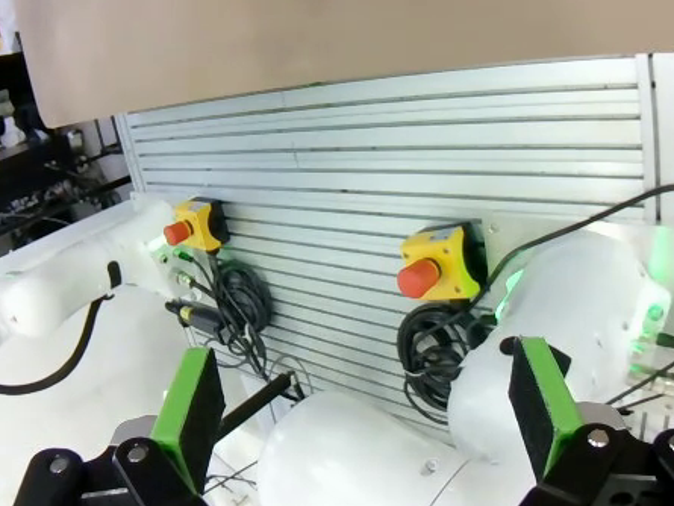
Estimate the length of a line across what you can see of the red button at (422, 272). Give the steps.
True span ≈ 5.1 cm
Edge pixels: (401, 292), (435, 262)
Span in pixels = √((435 − 401)² + (292 − 262)²) = 45 px
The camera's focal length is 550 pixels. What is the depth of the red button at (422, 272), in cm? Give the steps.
Depth = focal length × true span / span in pixels = 550 × 5.1 / 45 = 62.3 cm
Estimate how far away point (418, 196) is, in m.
0.68
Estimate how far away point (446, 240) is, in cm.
61.4
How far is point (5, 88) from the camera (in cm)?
181.6
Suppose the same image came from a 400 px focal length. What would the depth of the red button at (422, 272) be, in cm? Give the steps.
Depth = focal length × true span / span in pixels = 400 × 5.1 / 45 = 45.3 cm
